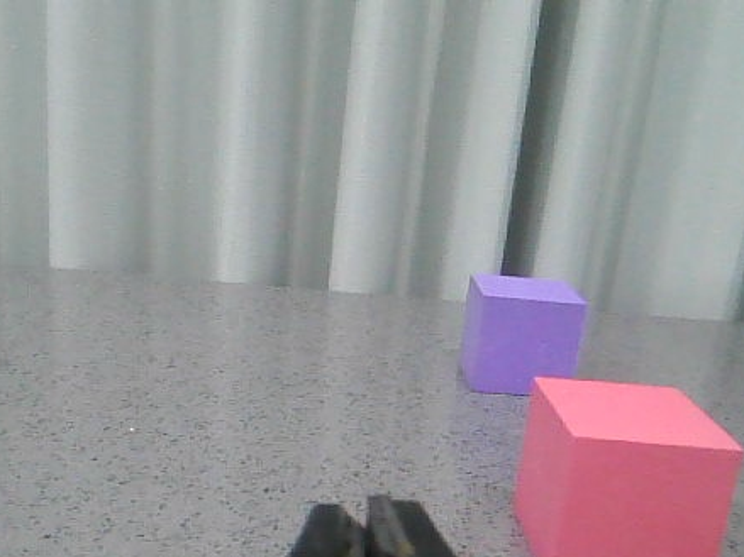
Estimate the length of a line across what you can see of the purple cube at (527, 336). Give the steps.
Actual size ~ 6.8 cm
Edges: (465, 331), (579, 341)
Size in pixels = sqrt((579 - 465)**2 + (341 - 331)**2) = 114 px
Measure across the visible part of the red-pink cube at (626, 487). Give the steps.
Actual size ~ 8.3 cm
Edges: (517, 477), (731, 498)
Size in pixels = sqrt((731 - 517)**2 + (498 - 477)**2) = 215 px
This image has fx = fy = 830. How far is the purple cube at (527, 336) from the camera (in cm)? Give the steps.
Depth = focal length * actual size / size in pixels = 830 * 6.8 / 114 = 49.5 cm
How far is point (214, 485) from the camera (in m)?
0.355
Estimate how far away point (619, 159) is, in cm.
71.4
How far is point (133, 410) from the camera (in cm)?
42.4
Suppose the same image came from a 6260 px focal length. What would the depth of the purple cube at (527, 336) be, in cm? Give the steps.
Depth = focal length * actual size / size in pixels = 6260 * 6.8 / 114 = 373.4 cm
